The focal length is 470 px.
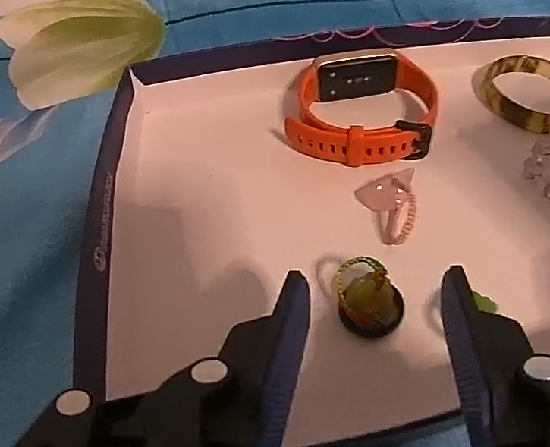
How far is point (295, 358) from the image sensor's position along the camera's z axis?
10.0 cm

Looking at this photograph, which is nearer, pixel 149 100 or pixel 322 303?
pixel 322 303

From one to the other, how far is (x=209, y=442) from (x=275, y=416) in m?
0.016

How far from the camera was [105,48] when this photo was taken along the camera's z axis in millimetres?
282

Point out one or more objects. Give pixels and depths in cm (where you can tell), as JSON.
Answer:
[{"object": "mottled bangle", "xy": [522, 121]}, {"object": "olive pendant", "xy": [370, 306], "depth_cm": 14.7}, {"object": "pink pendant", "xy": [388, 196], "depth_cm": 18.4}, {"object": "orange watch", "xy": [362, 121]}]

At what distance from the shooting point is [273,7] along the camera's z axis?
27.4 cm

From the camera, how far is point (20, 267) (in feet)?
0.601

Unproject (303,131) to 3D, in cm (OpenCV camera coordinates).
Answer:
(1.2, -3.9, 19.8)

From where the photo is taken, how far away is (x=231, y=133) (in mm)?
220

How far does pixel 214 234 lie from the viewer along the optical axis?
18.4 cm

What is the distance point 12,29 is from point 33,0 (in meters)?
0.025

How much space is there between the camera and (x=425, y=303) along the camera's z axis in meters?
0.155

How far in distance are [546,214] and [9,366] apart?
0.225 meters

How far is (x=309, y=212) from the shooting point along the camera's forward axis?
0.186 metres

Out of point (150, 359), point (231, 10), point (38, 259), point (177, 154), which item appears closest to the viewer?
point (150, 359)

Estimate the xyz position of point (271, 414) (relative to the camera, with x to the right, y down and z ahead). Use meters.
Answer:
(-0.002, 0.035, 0.080)

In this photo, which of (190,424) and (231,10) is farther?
(231,10)

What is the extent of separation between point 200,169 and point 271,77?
0.063m
